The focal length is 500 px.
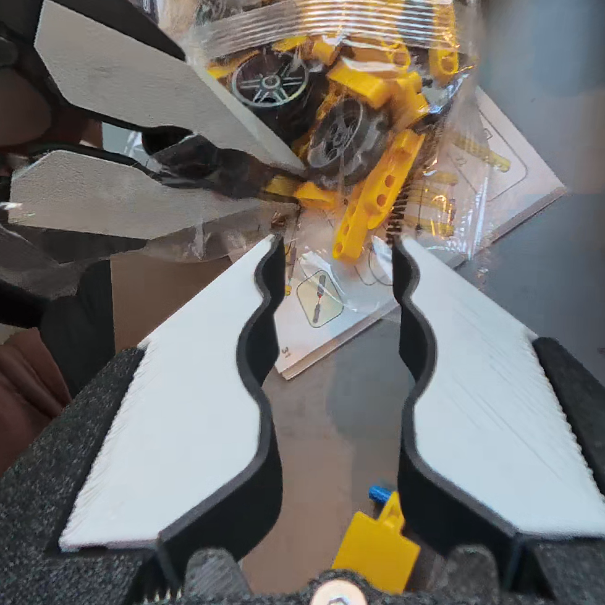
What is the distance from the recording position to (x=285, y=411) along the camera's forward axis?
203 millimetres

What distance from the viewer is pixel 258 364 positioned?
103 millimetres

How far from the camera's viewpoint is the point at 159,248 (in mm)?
189

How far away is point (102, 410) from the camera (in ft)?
0.273

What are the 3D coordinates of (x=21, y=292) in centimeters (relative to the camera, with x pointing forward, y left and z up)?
(55.9, 29.8, 1.1)

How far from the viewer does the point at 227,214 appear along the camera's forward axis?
0.184m

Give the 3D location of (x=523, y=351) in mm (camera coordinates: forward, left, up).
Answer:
(90, -41, -9)

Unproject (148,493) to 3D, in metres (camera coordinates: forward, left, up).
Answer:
(0.070, 0.021, -0.026)

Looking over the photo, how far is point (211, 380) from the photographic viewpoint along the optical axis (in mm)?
88

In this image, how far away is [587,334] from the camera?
151 millimetres

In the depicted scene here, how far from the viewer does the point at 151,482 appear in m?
0.071

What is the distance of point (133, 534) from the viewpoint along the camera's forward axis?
0.213ft

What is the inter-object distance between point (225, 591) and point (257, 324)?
52mm
